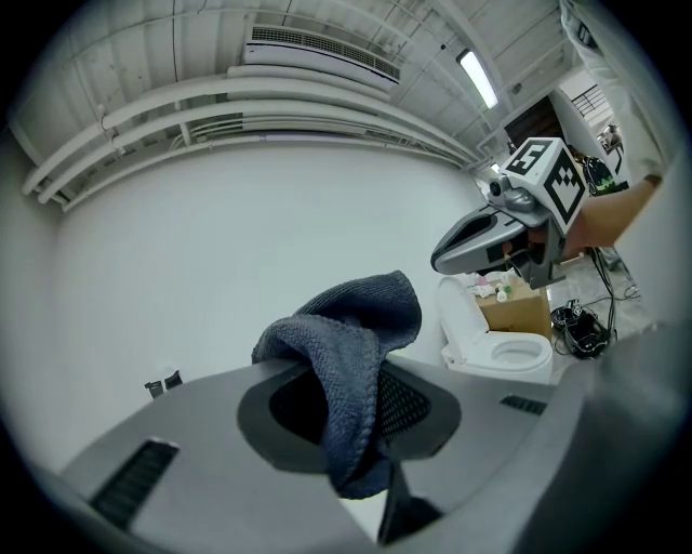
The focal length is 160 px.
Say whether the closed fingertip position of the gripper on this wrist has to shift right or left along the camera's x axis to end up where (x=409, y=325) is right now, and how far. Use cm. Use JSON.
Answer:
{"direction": "right", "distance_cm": 3.5}

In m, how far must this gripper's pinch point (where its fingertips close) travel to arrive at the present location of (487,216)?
0.210

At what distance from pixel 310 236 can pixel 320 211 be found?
0.712ft

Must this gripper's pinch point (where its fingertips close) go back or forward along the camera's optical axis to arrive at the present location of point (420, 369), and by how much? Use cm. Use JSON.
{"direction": "back", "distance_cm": 3.4}

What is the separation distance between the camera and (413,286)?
4.149ft

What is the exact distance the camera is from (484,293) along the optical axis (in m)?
1.099

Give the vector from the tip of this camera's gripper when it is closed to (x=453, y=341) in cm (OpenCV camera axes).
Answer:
(65.0, 35.6, 73.7)

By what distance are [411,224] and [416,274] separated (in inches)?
19.63

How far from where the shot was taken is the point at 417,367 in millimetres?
79

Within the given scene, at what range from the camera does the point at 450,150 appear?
200.6cm

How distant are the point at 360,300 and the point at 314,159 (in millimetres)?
1501

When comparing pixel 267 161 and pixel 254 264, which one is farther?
pixel 267 161

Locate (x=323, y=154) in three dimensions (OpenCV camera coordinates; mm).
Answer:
(-196, -1080, 1262)

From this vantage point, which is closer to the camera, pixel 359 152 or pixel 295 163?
pixel 295 163

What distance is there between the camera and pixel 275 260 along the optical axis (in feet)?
2.908

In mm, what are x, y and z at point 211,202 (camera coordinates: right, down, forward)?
(-830, -443, 791)

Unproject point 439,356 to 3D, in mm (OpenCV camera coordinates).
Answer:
(811, 712, 1209)

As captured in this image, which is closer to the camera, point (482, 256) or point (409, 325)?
point (409, 325)

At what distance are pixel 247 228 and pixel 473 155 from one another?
3946 millimetres

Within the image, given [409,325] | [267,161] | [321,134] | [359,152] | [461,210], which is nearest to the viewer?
[409,325]

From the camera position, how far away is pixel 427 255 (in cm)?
143.9

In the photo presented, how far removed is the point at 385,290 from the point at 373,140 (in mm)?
2066

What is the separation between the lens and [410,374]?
2.80 inches

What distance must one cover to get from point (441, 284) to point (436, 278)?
450 mm

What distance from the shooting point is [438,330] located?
126.8cm

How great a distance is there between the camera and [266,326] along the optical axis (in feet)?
2.561

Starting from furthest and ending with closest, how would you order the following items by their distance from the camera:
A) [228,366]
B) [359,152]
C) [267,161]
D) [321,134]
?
[359,152] > [321,134] > [267,161] > [228,366]
